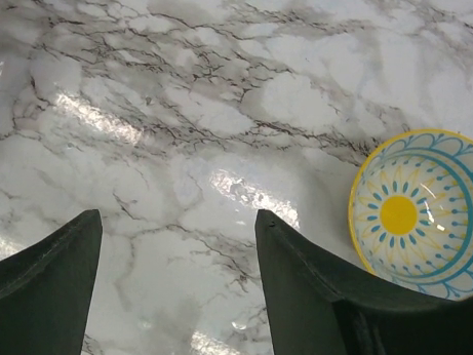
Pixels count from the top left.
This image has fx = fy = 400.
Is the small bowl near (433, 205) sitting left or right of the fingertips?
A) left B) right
B
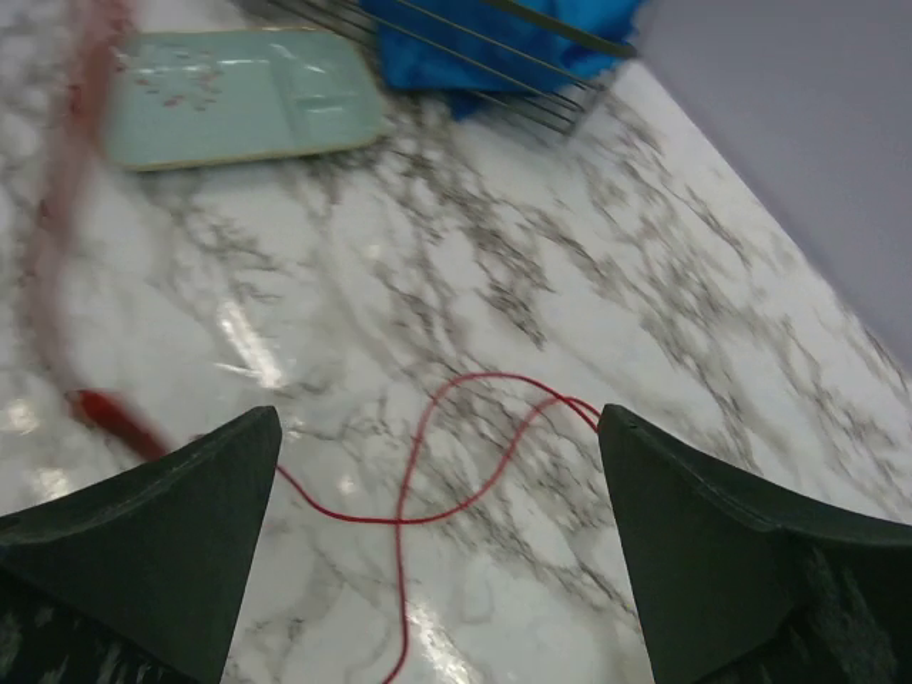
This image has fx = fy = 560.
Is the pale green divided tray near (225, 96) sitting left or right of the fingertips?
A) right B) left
B
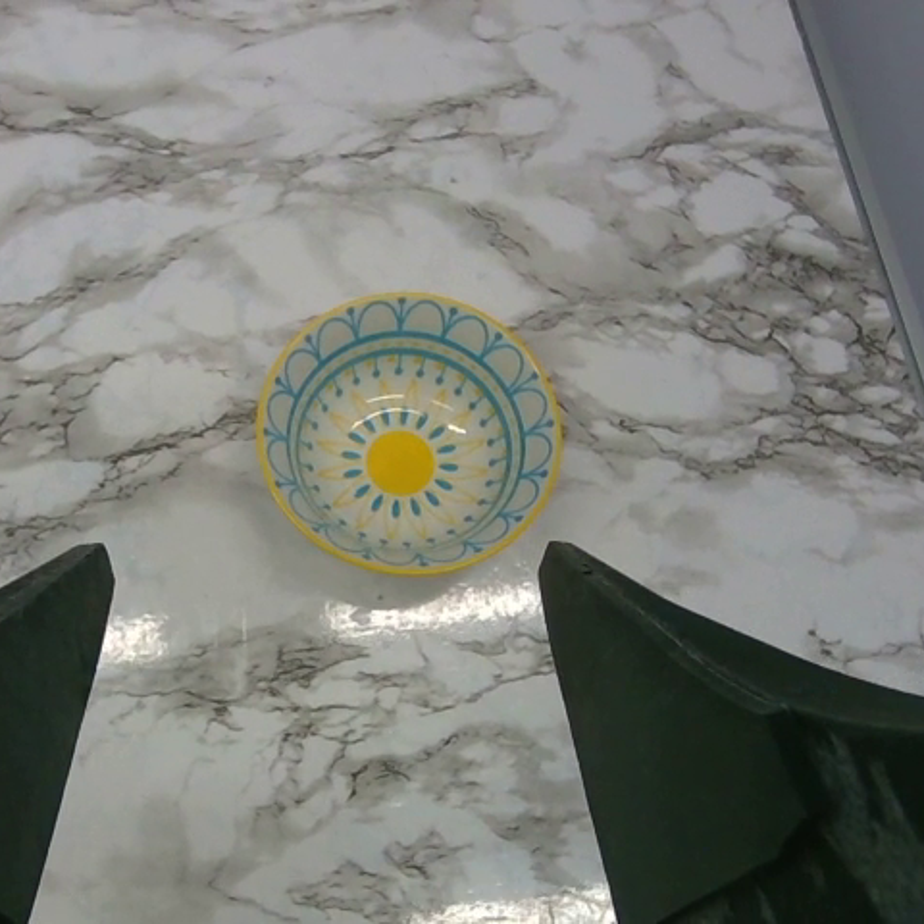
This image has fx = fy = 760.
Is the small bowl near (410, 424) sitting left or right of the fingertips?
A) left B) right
B
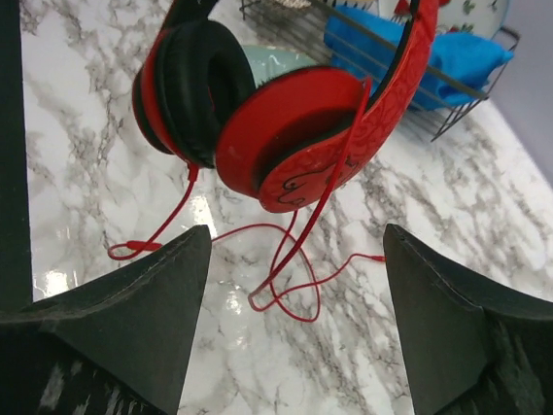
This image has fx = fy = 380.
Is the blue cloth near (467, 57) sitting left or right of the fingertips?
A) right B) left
A
